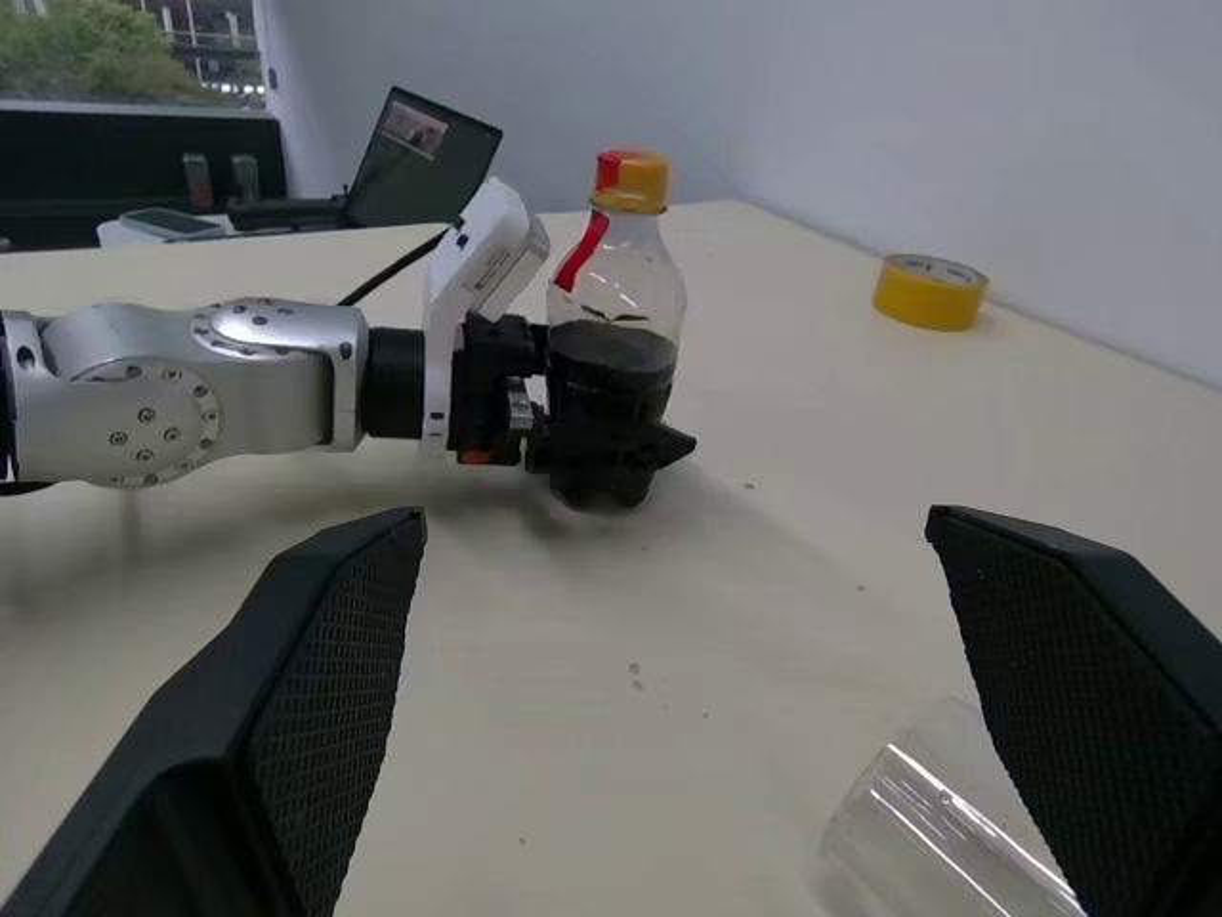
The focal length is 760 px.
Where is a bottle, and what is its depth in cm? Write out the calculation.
Location: (617, 297)
Edge pixels: (617, 151), (617, 501)
Size in pixels = 501 − 151 = 350 px
Real size ≈ 15.3 cm
Distance from the camera = focal length × real size / size in pixels = 760 × 15.3 / 350 = 33.2 cm
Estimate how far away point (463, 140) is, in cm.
90.0
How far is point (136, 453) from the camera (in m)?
0.266
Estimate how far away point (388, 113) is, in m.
1.005
